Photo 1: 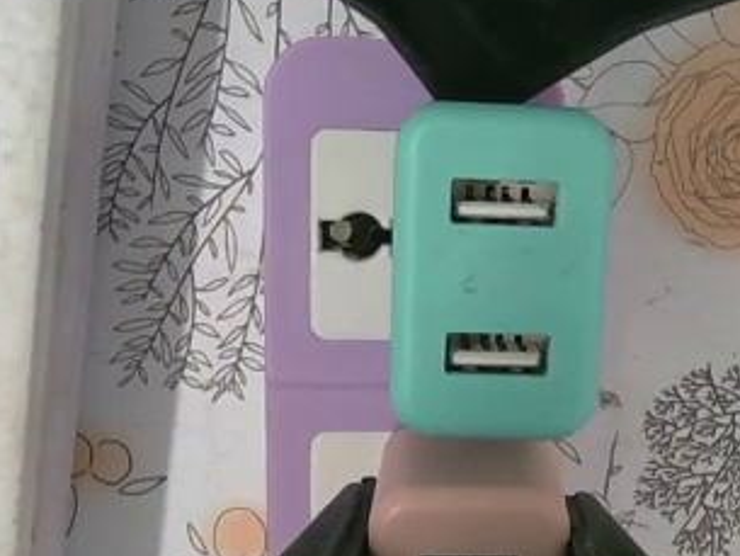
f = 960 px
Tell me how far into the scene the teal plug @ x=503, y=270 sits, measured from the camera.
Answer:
113 millimeters.
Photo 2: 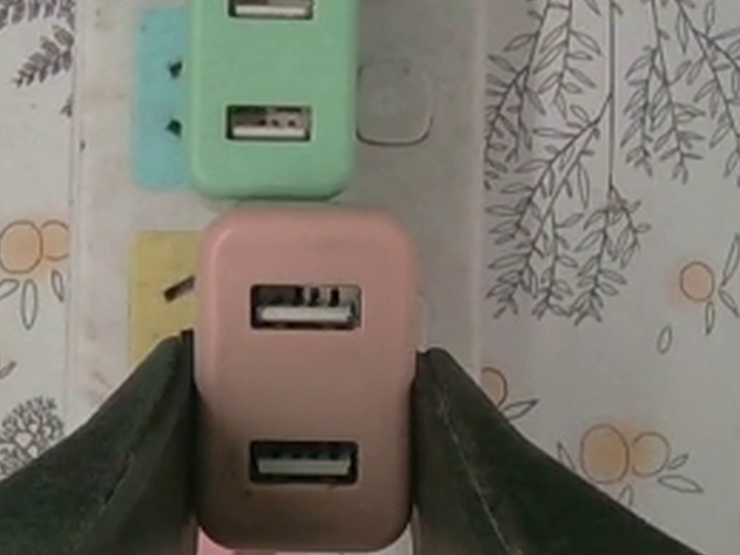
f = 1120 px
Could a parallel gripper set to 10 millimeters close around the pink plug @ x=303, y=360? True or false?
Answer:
False.
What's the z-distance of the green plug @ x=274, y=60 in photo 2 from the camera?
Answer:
164 millimeters.
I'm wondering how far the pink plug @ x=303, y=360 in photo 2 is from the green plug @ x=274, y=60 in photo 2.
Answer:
54 millimeters.
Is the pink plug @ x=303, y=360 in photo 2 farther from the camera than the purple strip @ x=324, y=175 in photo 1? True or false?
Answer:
False.
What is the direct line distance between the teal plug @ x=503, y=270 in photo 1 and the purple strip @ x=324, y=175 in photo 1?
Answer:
52 millimeters.
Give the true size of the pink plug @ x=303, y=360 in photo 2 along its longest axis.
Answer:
40 millimeters.
